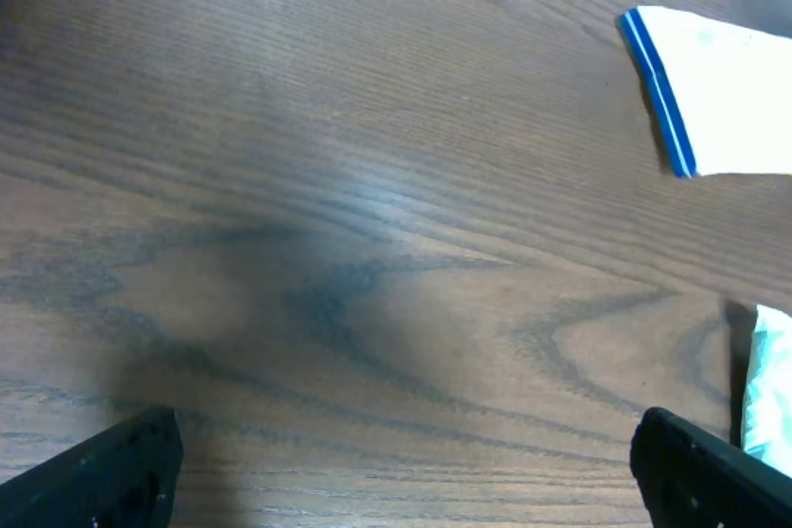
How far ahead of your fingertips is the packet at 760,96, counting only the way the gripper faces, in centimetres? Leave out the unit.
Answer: 28.1
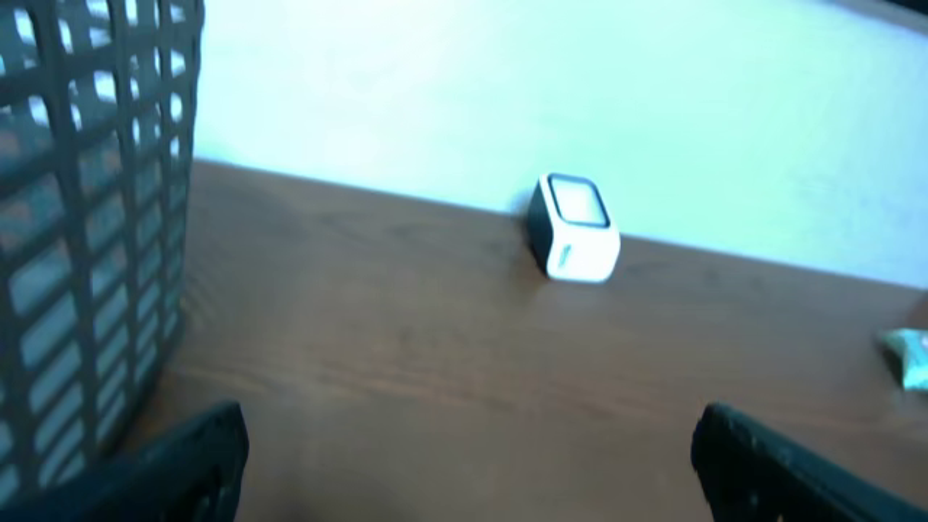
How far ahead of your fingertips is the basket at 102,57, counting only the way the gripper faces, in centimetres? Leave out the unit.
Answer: 9.6
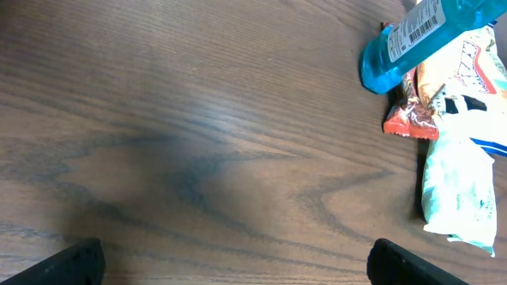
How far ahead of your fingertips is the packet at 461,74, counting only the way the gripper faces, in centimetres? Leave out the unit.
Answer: 27.5
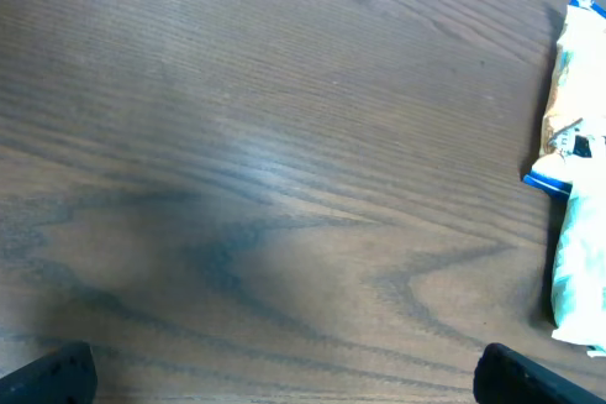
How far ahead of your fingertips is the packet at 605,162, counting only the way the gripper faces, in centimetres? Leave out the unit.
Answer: 21.1
